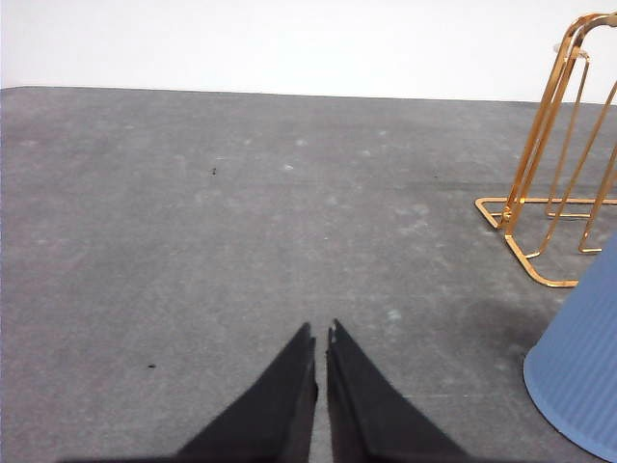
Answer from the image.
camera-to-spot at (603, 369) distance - 20.8 cm
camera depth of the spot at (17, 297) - 28.7 cm
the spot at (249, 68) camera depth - 67.5 cm
